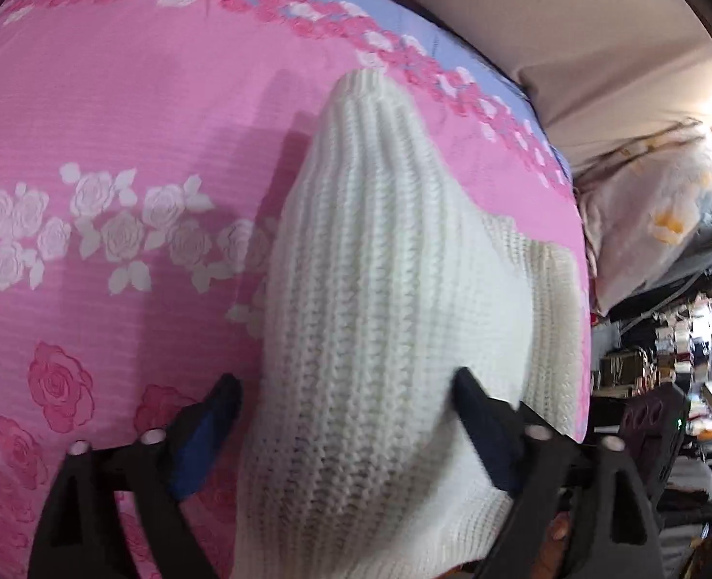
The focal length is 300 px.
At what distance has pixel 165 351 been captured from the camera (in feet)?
0.38

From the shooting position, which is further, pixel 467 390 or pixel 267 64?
pixel 267 64

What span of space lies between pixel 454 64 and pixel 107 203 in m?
0.44

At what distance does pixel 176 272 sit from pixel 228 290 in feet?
0.09

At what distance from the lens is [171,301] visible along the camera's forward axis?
0.12 meters

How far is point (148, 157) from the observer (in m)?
0.11

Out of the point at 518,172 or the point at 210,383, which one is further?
the point at 518,172

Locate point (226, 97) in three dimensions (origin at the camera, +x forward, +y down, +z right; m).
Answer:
(0.136, -0.112, -0.073)

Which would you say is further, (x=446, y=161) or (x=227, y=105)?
(x=446, y=161)

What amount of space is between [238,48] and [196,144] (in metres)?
0.09

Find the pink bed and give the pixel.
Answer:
(102, 121)

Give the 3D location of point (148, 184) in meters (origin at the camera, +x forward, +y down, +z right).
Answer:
(0.114, -0.052, -0.101)

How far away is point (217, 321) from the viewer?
131mm

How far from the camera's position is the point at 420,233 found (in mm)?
95

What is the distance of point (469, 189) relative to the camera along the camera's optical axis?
0.25 m

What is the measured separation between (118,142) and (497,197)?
32.6 centimetres

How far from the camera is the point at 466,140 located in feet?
0.91

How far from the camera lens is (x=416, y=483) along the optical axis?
0.281 feet
